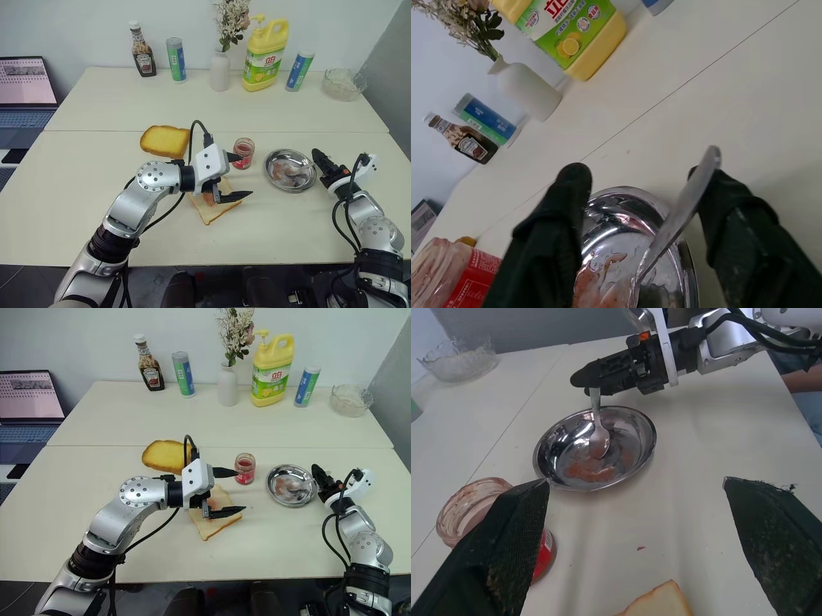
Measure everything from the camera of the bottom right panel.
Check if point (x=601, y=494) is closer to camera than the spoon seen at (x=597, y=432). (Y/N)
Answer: Y
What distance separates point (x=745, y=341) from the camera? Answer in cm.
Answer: approximately 23.1 centimetres
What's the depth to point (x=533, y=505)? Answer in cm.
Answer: approximately 8.3 centimetres
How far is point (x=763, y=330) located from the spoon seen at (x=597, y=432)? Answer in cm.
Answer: approximately 19.2 centimetres
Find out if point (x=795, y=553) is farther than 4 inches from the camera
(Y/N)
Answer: N
